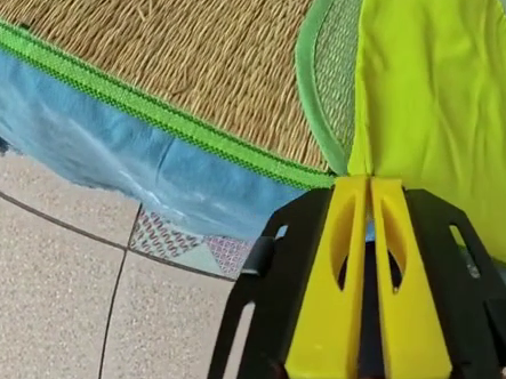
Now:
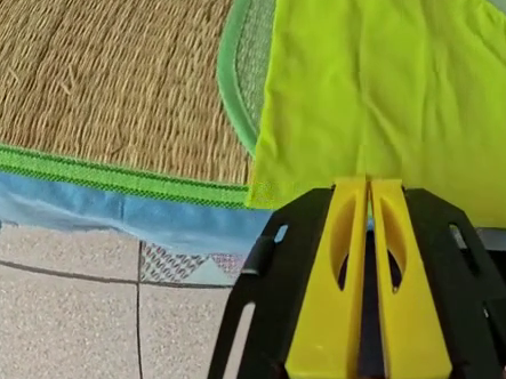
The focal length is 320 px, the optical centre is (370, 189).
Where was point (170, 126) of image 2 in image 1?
[240, 84]
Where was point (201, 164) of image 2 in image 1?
[263, 131]
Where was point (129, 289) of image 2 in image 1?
[116, 253]
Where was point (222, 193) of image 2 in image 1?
[277, 165]
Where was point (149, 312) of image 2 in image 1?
[129, 281]
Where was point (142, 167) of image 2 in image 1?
[202, 116]
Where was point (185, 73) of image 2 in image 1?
[265, 39]
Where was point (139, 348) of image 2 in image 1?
[111, 315]
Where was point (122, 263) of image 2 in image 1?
[116, 225]
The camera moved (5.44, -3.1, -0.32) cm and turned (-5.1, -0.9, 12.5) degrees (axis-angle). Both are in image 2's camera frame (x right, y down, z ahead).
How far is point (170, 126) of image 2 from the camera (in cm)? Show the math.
In image 1: (240, 84)
Lens distortion: too large to triangulate
Depth by eye: about 26.4 cm
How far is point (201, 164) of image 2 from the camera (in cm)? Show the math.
In image 1: (263, 131)
Lens distortion: too large to triangulate
Depth by eye: about 27.5 cm
